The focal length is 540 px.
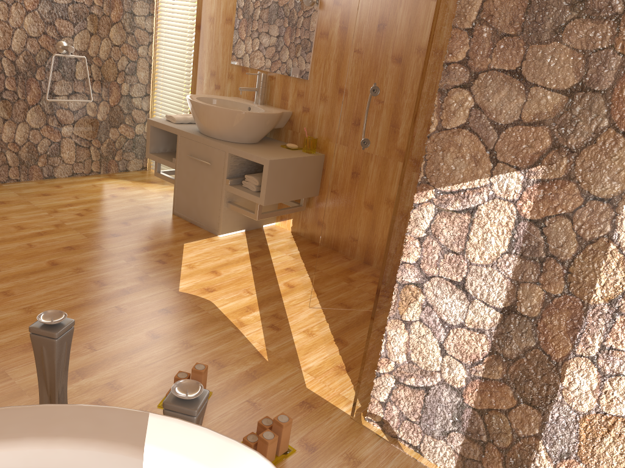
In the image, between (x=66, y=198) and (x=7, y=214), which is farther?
(x=66, y=198)

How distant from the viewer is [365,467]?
1684mm

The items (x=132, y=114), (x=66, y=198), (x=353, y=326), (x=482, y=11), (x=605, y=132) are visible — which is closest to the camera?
(x=605, y=132)

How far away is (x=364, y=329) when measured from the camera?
2514 mm

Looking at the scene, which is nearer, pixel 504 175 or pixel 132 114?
pixel 504 175

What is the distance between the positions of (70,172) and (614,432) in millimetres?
3788

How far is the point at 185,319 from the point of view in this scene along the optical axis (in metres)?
2.36

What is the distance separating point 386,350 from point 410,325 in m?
0.13

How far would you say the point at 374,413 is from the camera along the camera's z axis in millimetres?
1825

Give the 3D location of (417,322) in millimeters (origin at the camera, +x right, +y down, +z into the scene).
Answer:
(320, 270, 1655)

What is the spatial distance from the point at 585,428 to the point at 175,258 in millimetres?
2162

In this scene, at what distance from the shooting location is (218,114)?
10.4ft

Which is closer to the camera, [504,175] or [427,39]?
[504,175]

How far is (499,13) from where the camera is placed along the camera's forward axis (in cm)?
135

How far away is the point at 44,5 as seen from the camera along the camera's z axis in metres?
3.49

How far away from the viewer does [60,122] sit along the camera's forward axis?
3.82 m

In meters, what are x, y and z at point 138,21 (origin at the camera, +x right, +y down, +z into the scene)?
(-1.29, -1.58, 4.02)

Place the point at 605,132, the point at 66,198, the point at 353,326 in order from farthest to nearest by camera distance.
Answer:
the point at 66,198
the point at 353,326
the point at 605,132

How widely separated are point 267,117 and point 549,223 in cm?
215

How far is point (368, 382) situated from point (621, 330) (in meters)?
0.80

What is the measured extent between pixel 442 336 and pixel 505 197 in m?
0.46

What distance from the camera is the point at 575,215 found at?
132 cm

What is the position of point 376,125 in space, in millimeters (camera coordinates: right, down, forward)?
(273, -466, 2315)
